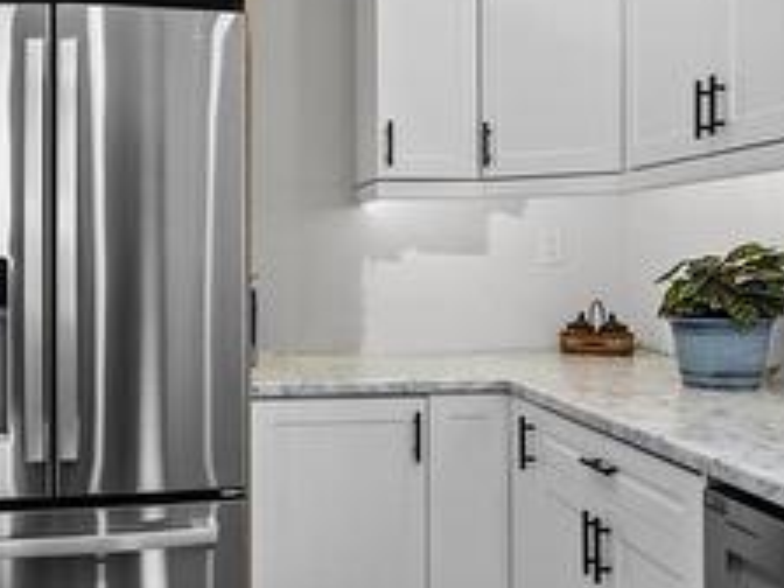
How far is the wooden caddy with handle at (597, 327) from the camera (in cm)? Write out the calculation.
Edge pixels: (558, 335), (635, 335)
True size ≈ 24.7 cm
Size in pixels = 635 - 558 = 77 px
Focal length ≈ 1000 px
Distance = focal length · true size / size in pixels = 1000 · 24.7 / 77 = 320.8 cm
